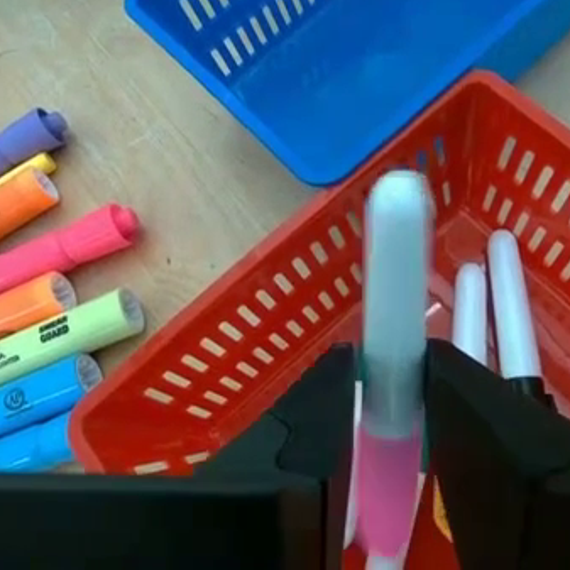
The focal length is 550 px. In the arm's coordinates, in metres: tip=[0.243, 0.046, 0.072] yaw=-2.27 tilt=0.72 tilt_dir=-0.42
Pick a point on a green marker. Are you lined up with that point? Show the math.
Green marker: pixel (104, 318)
Where the gripper would land if lowered straight down: (382, 361)
Gap right in the picture ≈ -0.108 m
Gap up in the picture ≈ 0.028 m
Picture right, in the arm's axes = (cos(yaw), sin(yaw)) = (cos(-2.27), sin(-2.27)) = (-0.644, -0.765)
Picture up, in the arm's axes = (-sin(yaw), cos(yaw)) = (0.765, -0.644)
Move = gap right × picture right + gap up × picture up = -0.108 × (-0.644, -0.765) + 0.028 × (0.765, -0.644) = (0.091, 0.065) m
Goal = tip + move = (0.243, 0.046) + (0.091, 0.065) = (0.334, 0.111) m
Length of the move = √(0.091² + 0.065²) = 0.112 m
Lined up (within 0.02 m)? 0.112 ≥ 0.02, so no
